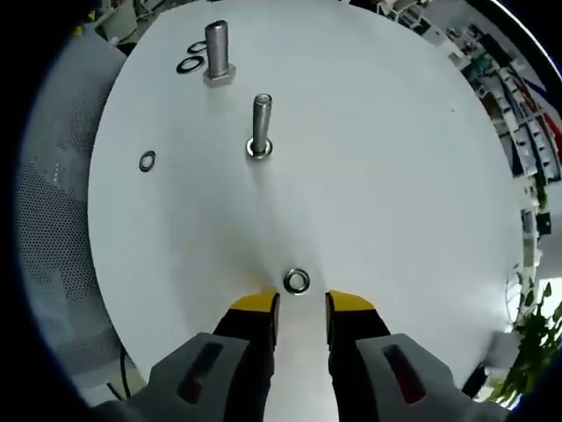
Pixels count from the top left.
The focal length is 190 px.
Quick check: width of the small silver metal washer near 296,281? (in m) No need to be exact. 0.02 metres or so.
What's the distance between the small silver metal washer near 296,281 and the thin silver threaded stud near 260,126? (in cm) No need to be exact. 11 centimetres
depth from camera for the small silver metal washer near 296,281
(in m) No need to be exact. Approximately 0.13 metres.
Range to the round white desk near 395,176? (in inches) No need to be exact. I'd say 6 inches.
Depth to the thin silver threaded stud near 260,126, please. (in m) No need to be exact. Roughly 0.10 metres.
